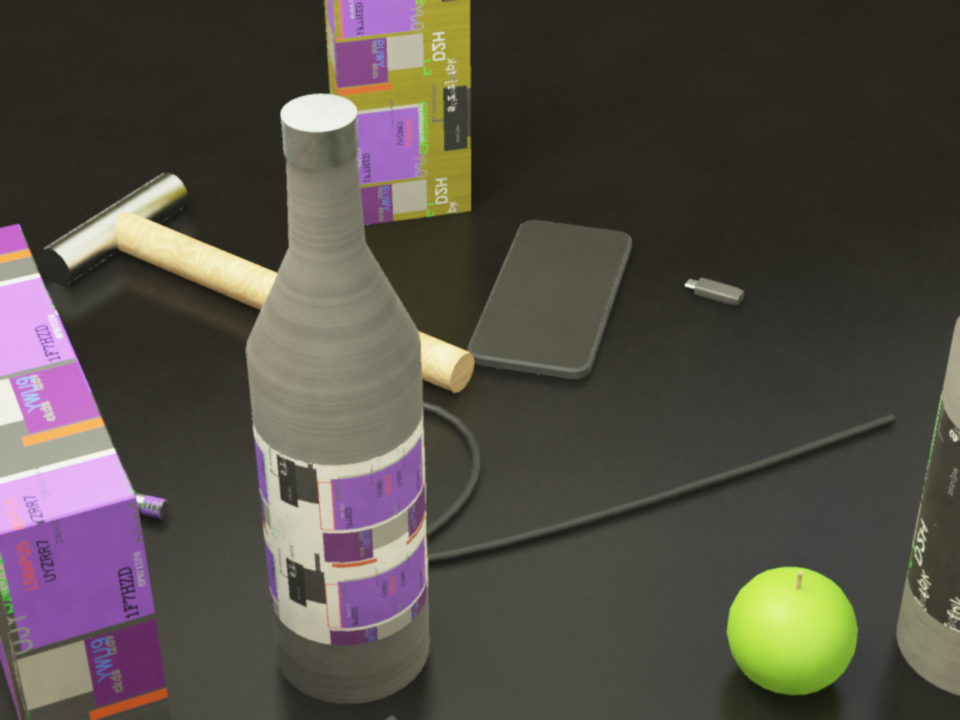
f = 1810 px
Am I right that the bottle at (339,433) is closer to the camera than the phone at (551,300), or not? Answer yes or no. -> yes
Am I right that pixel (221,445) is closer to the camera than pixel (76,215), or not? Answer yes or no. -> yes
Am I right that the plug at (716,291) is closer to the camera than pixel (121,67), or not? Answer yes or no. -> yes
Am I right that pixel (293,337) is closer to the camera than the hammer at (199,263), or not? Answer yes or no. -> yes
